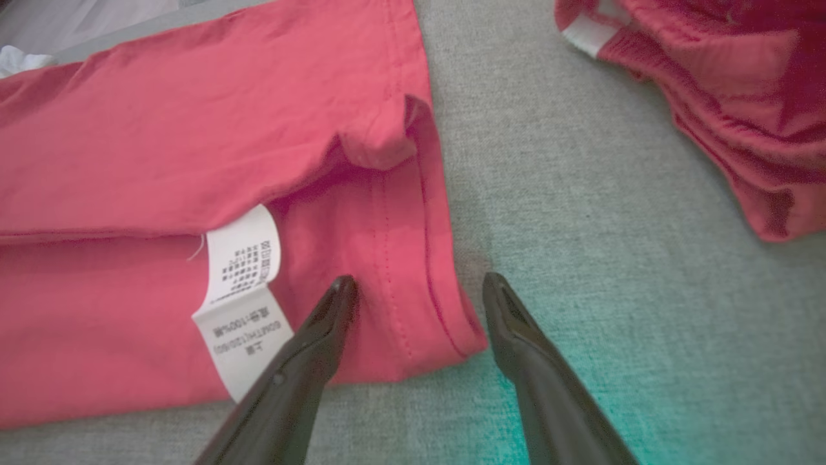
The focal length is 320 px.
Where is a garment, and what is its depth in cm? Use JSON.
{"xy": [239, 112], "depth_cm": 14.4}
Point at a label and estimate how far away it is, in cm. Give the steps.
Pixel: (239, 318)
Endpoints: (198, 310), (274, 299)
Apparent size = √((274 − 198)² + (310 − 299)²) = 77 px
Real size ≈ 2.2 cm
Depth = focal length × real size / apparent size = 320 × 2.2 / 77 = 9.1 cm
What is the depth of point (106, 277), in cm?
11.2
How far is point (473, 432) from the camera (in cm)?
8.8
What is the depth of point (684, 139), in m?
0.11
